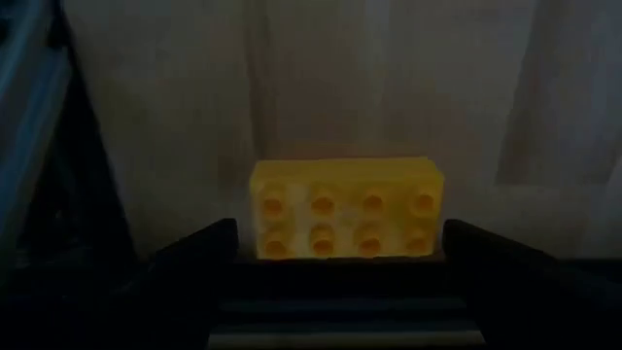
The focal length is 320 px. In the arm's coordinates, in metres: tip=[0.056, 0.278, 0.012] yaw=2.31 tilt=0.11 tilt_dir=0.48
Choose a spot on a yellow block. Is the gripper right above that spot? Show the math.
Yellow block: at (347, 207)
Where the gripper would land: (345, 230)
Gap right in the picture ≈ 0.000 m
Gap up in the picture ≈ 0.009 m
Picture right, in the arm's axes = (cos(yaw), sin(yaw)) = (cos(2.31), sin(2.31)) = (-0.674, 0.739)
Picture up, in the arm's axes = (-sin(yaw), cos(yaw)) = (-0.739, -0.674)
Move = gap right * picture right + gap up * picture up = 0.000 * (-0.674, 0.739) + 0.009 * (-0.739, -0.674) = (-0.007, -0.006) m
Goal = tip + move = (0.056, 0.278) + (-0.007, -0.006) = (0.049, 0.272) m
Length of the move = sqrt((-0.007)^2 + (-0.006)^2) = 0.009 m
Lined up (within 0.02 m)? 0.009 < 0.02, so yes
